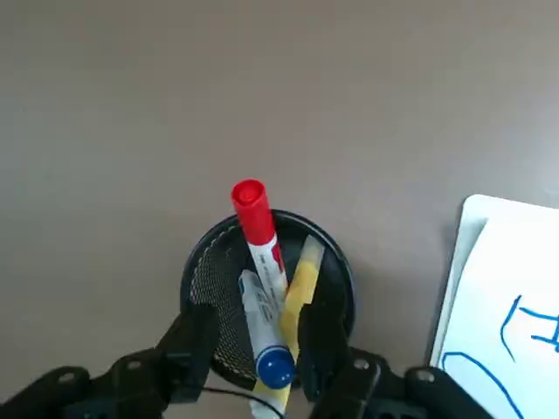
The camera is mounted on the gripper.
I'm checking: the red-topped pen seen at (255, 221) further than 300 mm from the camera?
No.
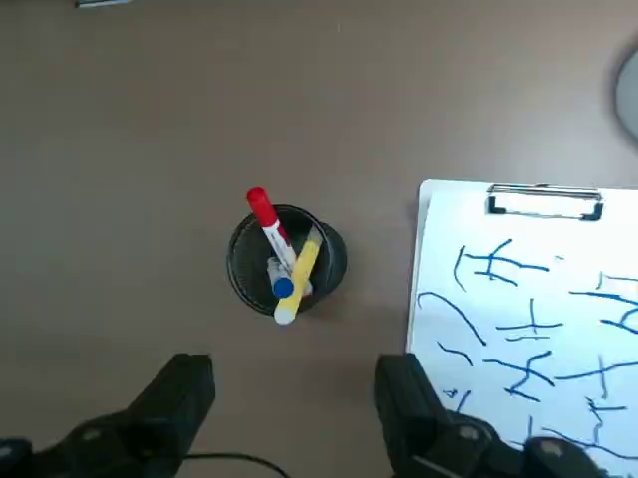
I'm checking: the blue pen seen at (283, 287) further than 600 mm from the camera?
No.
